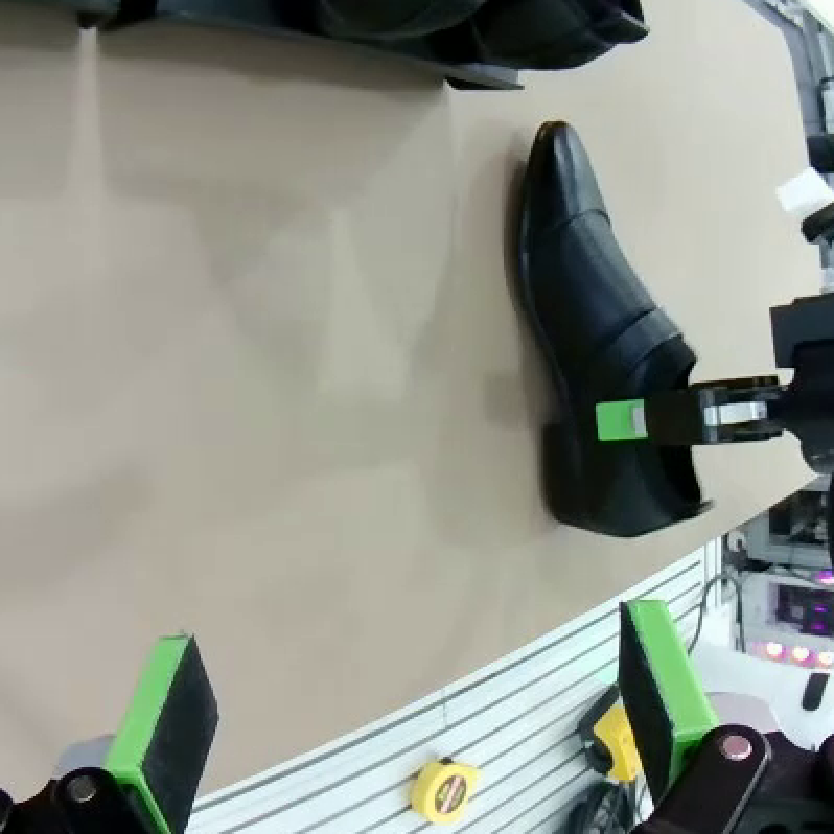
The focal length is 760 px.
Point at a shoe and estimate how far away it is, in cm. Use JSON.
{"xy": [613, 348], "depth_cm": 44.2}
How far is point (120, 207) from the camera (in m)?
0.317
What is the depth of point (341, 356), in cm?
40.0
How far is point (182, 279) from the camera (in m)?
0.339
